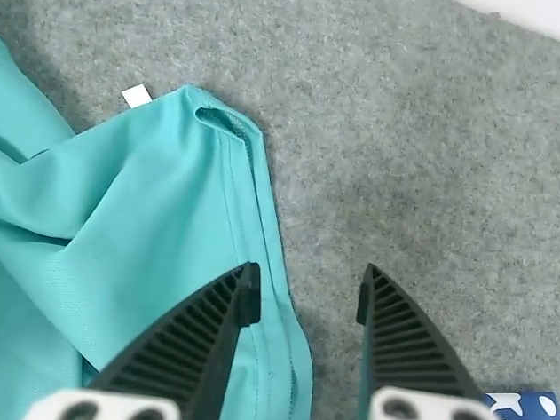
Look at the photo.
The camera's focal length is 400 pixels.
[request] Check which of pixel <158, 335> and pixel <440, 79> is farther from the camera.
[reply] pixel <440, 79>
[request] Check which of pixel <418, 333> and pixel <30, 55> is farther from the camera.
[reply] pixel <30, 55>
[request] What's the camera's distance to pixel <487, 20>? (in mm)
[reply] 271
